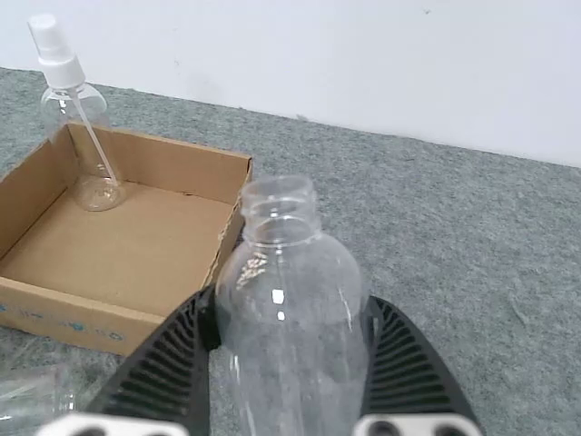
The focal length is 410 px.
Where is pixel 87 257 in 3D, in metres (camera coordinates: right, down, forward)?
(-0.156, 0.029, 0.303)

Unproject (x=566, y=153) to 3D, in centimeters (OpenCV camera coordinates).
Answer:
(30.6, -7.5, 46.9)

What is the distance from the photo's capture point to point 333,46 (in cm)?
41.7

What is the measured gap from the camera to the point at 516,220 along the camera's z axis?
401mm

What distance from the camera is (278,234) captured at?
115mm

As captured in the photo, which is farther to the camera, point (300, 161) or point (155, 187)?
point (300, 161)

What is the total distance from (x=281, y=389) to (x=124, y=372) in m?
0.05

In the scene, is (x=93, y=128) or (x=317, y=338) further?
(x=93, y=128)

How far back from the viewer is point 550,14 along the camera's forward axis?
0.37 metres

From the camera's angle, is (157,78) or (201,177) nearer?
(201,177)

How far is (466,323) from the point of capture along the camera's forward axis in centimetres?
31.0

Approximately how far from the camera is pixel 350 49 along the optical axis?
41.7 cm

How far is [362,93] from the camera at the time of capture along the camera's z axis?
448mm

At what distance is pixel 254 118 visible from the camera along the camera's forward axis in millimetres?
466

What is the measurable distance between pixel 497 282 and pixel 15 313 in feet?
1.14

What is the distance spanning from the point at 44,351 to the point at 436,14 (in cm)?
41.5

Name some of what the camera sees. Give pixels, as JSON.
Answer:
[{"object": "upright bottle", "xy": [280, 213]}]

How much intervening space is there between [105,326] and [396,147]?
13.66 inches
